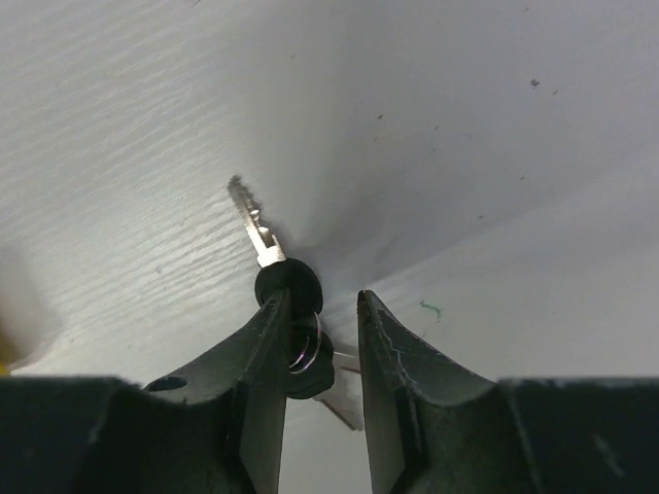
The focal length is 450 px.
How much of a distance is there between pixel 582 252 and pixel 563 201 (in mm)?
21

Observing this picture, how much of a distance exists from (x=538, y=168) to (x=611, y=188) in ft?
0.089

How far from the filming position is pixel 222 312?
6.32 inches

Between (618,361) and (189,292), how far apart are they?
0.166 meters

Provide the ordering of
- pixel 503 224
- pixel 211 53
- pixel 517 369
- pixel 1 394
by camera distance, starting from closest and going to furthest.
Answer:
pixel 1 394, pixel 211 53, pixel 503 224, pixel 517 369

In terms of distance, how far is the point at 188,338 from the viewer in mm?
164

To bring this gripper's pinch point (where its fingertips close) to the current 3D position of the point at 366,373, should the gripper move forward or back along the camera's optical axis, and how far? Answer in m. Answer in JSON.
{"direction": "back", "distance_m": 0.031}

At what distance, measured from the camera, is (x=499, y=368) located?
17.3 centimetres

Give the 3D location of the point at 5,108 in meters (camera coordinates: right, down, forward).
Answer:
(-0.098, -0.042, 0.133)

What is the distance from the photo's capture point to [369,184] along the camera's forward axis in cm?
14.5

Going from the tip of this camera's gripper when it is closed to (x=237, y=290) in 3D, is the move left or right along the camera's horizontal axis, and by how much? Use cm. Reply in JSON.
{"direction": "left", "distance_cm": 3.1}

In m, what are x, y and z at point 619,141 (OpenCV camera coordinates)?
(0.093, -0.034, 0.142)

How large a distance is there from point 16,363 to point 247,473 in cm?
14.3

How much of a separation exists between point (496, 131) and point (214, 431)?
0.125m

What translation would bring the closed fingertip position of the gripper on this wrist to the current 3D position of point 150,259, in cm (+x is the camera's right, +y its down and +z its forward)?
(-5.9, -1.3, 0.3)

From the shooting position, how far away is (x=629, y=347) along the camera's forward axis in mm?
171

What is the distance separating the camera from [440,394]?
0.223ft

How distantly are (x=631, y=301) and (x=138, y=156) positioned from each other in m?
0.180

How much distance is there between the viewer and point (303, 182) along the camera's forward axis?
14.4cm

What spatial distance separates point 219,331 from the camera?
0.536 ft

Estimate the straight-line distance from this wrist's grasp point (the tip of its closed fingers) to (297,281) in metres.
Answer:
0.011

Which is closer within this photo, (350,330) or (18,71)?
(18,71)

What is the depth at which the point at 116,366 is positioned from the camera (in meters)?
0.168

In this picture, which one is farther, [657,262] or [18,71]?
[657,262]

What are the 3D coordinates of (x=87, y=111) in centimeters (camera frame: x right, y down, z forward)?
(-7.4, -4.1, 13.4)

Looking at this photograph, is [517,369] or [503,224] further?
[517,369]

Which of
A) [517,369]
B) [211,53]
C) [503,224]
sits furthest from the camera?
[517,369]
